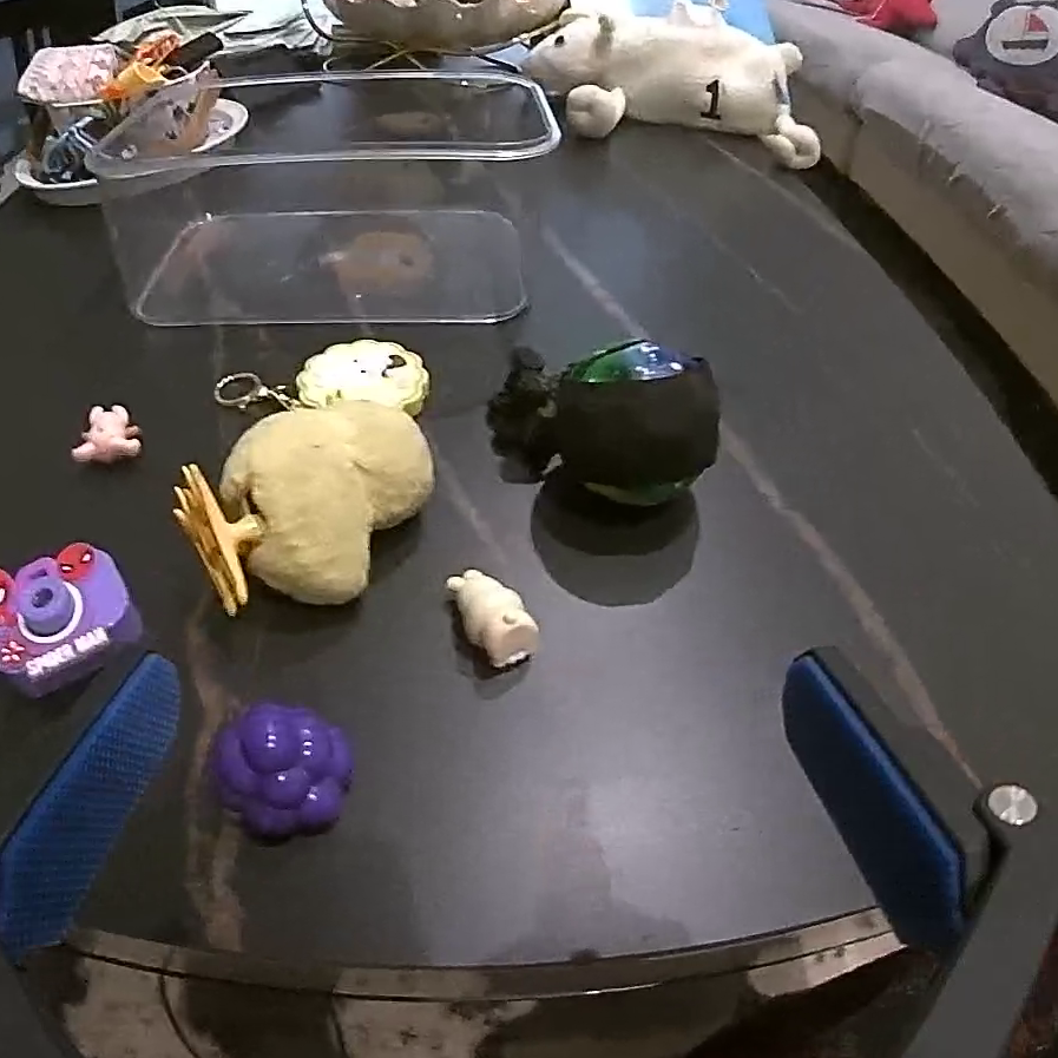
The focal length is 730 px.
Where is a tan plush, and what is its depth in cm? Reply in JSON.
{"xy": [335, 475], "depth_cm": 22.4}
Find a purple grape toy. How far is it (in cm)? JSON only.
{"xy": [282, 763], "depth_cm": 16.9}
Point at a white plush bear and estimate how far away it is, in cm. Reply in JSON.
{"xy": [682, 71], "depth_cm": 60.8}
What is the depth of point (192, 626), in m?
0.228
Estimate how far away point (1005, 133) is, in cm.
82.6
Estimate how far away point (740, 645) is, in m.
0.231
